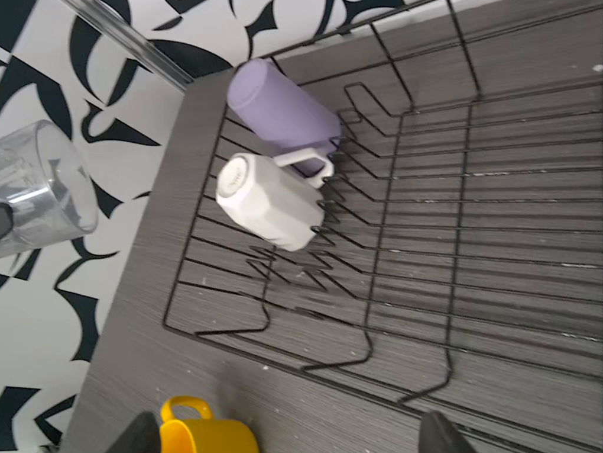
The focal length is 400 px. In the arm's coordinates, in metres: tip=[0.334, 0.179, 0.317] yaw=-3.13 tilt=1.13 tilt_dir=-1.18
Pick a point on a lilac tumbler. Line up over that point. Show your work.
Lilac tumbler: pixel (275, 106)
Where the gripper would land: (543, 449)
Error right in the picture ≈ -0.147 m
Error up in the picture ≈ 0.288 m
Picture right, in the arm's axes = (cos(yaw), sin(yaw)) = (cos(-3.13), sin(-3.13)) = (-1.000, -0.012)
Picture up, in the arm's axes = (-sin(yaw), cos(yaw)) = (0.012, -1.000)
Move = error right · picture right + error up · picture up = -0.147 · (-1.000, -0.012) + 0.288 · (0.012, -1.000) = (0.150, -0.286) m
Goal = tip + move = (0.334, 0.179) + (0.150, -0.286) = (0.484, -0.107) m
Length of the move = √(0.150² + (-0.286)²) = 0.323 m
Lined up already (within 0.02 m)? 0.323 ≥ 0.02, so no
